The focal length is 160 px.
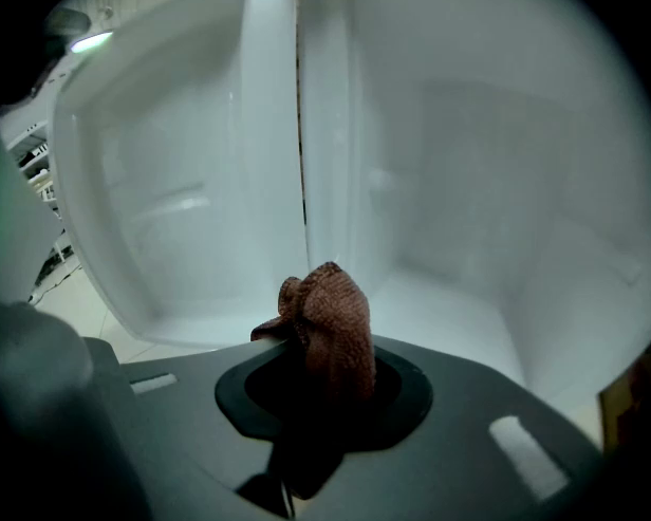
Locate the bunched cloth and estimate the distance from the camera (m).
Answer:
(333, 310), 0.071 m

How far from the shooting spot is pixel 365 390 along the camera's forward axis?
6.4 centimetres

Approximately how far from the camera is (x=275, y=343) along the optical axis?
0.267 feet

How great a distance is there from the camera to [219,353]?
0.209 ft

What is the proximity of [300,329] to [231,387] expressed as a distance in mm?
44

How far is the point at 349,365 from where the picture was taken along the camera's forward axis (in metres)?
0.065

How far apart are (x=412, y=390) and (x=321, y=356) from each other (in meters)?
0.044

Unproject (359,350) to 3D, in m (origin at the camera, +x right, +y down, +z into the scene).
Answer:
(0.015, 0.040, 0.066)

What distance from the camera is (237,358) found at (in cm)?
6.3

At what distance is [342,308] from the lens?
0.232 feet

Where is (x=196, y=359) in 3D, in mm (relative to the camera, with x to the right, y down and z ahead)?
(-59, 46, 55)

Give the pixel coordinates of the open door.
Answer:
(164, 197)

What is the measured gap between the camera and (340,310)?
7.0 cm

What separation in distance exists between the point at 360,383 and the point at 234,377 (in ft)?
0.180

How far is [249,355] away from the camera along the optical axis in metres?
0.067

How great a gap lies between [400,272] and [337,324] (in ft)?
0.714
